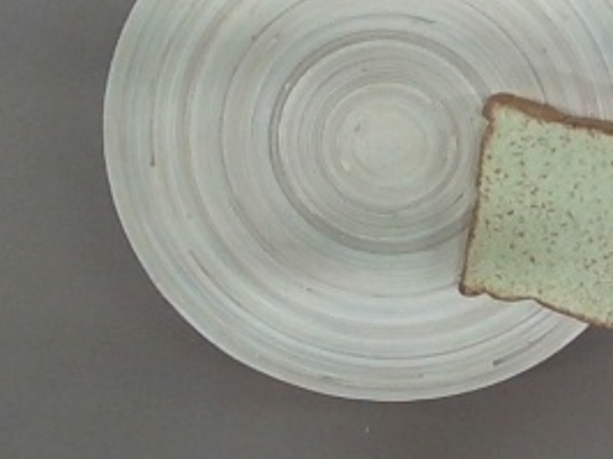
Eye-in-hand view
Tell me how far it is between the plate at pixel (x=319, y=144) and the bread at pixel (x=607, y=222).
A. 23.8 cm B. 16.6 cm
B
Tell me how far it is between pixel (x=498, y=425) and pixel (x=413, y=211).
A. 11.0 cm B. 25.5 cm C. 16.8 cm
C
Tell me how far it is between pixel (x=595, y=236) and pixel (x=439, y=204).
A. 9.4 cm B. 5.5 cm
A
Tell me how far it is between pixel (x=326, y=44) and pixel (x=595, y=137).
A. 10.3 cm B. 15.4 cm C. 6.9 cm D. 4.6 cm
B
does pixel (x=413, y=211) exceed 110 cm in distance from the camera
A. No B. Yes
A
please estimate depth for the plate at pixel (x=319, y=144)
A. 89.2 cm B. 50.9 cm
B
